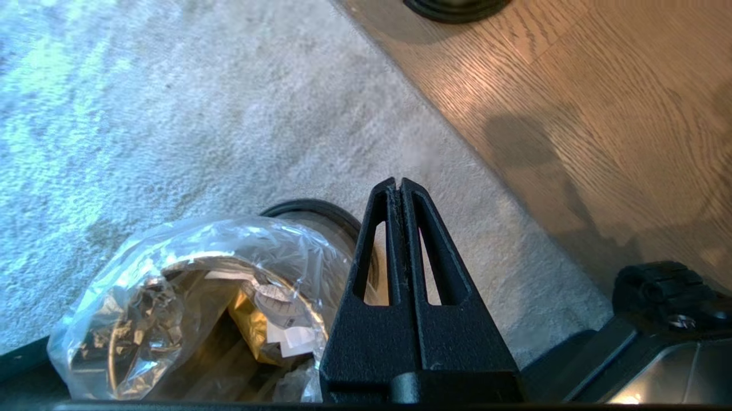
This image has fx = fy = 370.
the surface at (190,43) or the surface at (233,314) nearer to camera the surface at (233,314)
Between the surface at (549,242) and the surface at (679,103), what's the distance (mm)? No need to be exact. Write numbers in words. two hundred sixty-nine millimetres
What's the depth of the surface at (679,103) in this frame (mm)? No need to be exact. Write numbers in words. five hundred twenty-nine millimetres
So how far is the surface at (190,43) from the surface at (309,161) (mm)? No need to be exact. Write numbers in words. two hundred fifty-five millimetres
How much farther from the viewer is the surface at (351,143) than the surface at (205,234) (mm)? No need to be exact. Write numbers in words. two hundred forty-nine millimetres
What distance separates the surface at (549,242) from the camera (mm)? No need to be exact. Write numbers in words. five hundred sixty-one millimetres
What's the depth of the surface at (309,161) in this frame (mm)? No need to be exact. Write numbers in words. five hundred seventy-one millimetres
